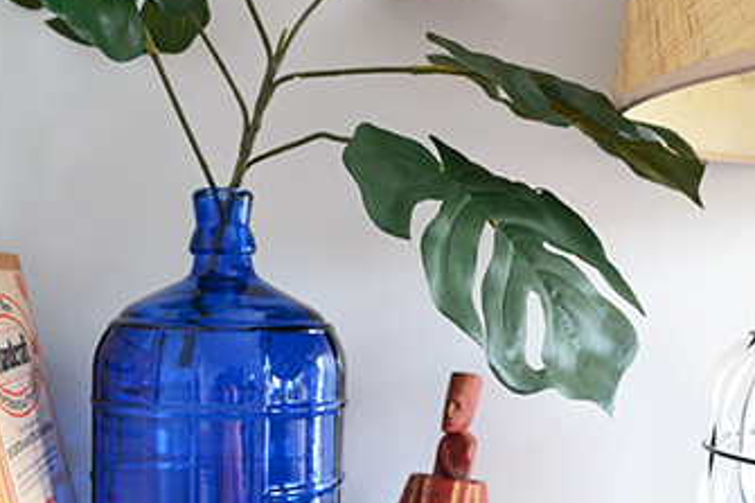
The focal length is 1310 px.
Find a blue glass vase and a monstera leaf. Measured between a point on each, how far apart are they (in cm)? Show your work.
Blue glass vase: at (219, 474), depth ≈ 68.4 cm
Monstera leaf: at (510, 267), depth ≈ 63.3 cm
Difference in the image plane ≈ 17.8 cm
Depth difference = 68.4 - 63.3 = 5.1 cm
Distance = √(difference in the image plane² + depth difference²) = √(17.8² + 5.1²) = 18.5 cm
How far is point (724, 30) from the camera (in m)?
0.577
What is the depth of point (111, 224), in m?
0.813
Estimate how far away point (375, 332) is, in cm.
83.9
